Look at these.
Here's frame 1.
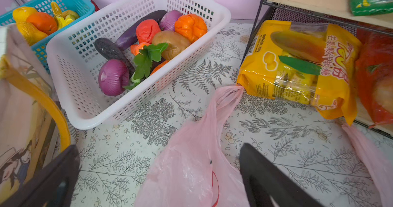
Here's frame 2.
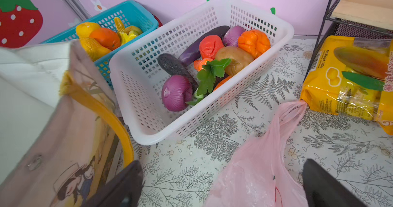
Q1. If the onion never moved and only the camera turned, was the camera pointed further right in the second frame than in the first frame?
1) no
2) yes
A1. 1) no

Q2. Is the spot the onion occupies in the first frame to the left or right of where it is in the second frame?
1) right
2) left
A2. 2) left

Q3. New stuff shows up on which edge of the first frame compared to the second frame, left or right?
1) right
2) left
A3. 1) right

